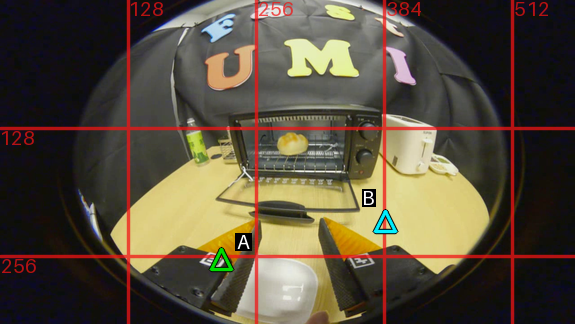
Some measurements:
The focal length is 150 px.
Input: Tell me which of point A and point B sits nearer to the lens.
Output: Point A
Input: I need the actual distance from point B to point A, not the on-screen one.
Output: Approximately 25.4 cm
